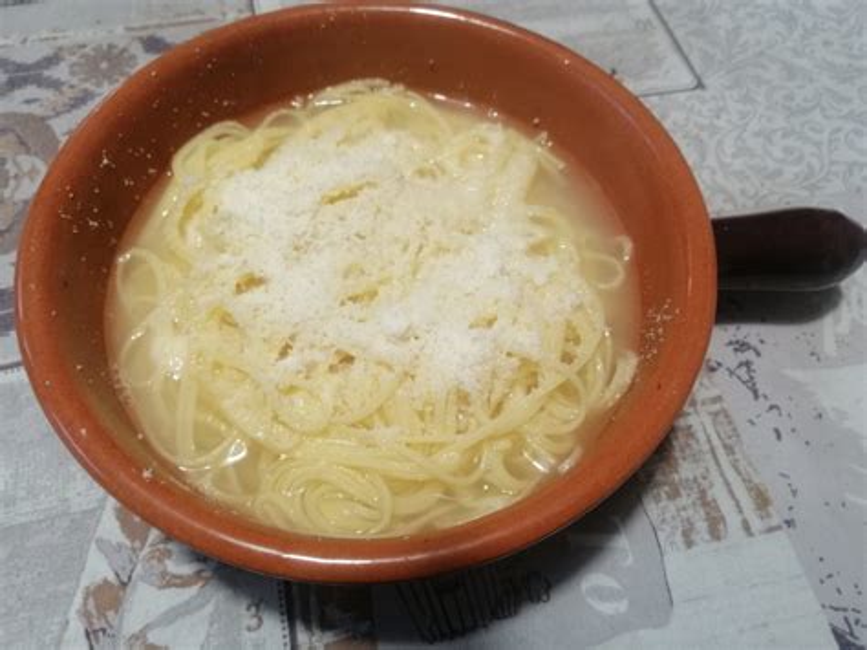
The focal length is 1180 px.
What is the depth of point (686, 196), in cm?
32.4
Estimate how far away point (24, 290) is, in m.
0.305
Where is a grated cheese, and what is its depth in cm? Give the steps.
Position in the image: (385, 257)
Opposite edges: (198, 227), (578, 293)
Span in pixels = sqrt((578 - 198)^2 + (293 - 227)^2) = 386 px
True span ≈ 11.0 cm
Depth = focal length * true span / span in pixels = 1180 * 11.0 / 386 = 33.6 cm
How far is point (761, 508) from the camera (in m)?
0.337
